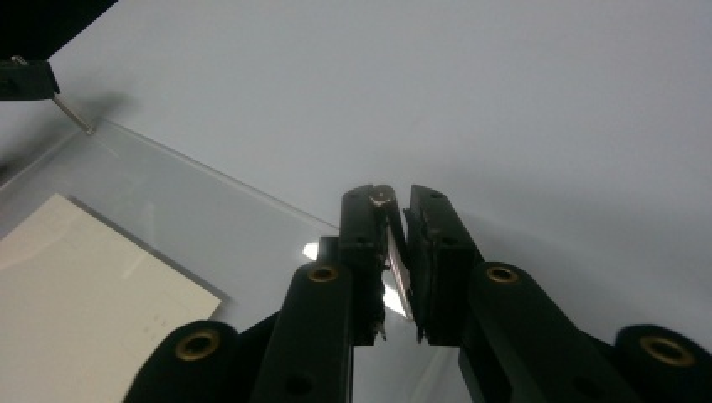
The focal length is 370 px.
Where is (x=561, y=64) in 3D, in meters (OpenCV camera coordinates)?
(0.100, -0.066, 0.176)

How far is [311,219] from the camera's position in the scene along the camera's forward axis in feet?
0.57

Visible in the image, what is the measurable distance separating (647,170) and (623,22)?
9.0cm

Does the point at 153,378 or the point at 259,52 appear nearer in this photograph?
the point at 153,378

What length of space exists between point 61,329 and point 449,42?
0.26m

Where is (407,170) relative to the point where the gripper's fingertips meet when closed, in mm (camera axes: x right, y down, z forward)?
(15, -21, 59)

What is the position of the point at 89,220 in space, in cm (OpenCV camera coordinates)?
(-17.1, 1.3, 23.3)

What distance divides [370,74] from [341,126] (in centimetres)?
4.2

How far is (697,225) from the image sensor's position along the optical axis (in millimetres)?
120

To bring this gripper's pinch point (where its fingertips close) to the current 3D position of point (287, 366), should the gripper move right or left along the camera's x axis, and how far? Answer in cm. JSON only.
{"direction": "left", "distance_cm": 1.8}

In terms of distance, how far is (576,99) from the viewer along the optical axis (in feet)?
0.53

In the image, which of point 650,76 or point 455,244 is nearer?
point 455,244

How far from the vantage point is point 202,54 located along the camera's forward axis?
31.3cm

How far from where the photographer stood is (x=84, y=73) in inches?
15.14

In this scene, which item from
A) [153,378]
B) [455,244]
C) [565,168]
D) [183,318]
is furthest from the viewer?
[183,318]

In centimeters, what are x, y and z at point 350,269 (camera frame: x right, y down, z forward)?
(-0.1, 1.4, 7.6)

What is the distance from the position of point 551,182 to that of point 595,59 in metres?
0.07

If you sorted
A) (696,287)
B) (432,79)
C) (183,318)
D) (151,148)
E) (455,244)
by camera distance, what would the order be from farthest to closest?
(151,148)
(432,79)
(183,318)
(696,287)
(455,244)

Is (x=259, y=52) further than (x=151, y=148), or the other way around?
(x=259, y=52)

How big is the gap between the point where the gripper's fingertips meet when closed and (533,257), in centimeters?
6.0

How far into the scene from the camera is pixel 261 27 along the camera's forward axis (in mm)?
304

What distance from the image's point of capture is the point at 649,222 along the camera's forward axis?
4.92 inches

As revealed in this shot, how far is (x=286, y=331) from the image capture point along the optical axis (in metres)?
0.06

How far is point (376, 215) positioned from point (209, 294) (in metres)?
0.11

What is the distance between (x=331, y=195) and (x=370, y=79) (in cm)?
8.3

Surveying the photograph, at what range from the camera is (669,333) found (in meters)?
0.06

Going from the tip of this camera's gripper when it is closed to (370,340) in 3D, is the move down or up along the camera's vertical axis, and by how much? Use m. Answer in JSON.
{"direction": "down", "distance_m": 0.025}
